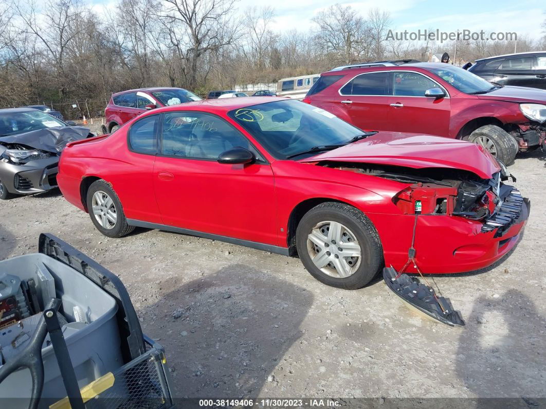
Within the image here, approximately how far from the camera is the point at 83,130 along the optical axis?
859 cm

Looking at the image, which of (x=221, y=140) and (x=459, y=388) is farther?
(x=221, y=140)

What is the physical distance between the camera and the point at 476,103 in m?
6.91

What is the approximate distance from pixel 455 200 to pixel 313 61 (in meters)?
49.4

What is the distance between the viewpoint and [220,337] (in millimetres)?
3236

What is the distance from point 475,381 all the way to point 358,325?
0.89 metres

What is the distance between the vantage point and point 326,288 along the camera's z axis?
148 inches

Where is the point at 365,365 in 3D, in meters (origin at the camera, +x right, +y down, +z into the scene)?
(0.60, 1.04, 2.79)

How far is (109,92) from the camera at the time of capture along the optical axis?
114ft

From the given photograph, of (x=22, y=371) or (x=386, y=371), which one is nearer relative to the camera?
(x=22, y=371)

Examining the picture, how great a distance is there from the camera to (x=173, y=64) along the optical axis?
40.7 meters

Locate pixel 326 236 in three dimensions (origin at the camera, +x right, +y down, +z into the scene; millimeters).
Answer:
(447, 268, 3633)

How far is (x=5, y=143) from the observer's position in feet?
25.1

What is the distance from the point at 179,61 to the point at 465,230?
4082 centimetres

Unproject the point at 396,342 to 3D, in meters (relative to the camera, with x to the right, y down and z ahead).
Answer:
(0.85, 0.95, 2.98)

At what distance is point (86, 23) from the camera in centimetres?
3856

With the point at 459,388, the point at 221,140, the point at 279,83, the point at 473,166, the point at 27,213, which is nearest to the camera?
the point at 459,388

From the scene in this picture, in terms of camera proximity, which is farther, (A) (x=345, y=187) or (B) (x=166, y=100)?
(B) (x=166, y=100)

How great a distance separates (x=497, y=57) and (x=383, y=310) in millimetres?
10211

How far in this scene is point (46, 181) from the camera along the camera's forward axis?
7582mm

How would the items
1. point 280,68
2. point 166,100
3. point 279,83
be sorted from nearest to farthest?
point 166,100 < point 279,83 < point 280,68

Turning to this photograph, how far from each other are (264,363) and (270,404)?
36cm

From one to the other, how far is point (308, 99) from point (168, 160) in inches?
186
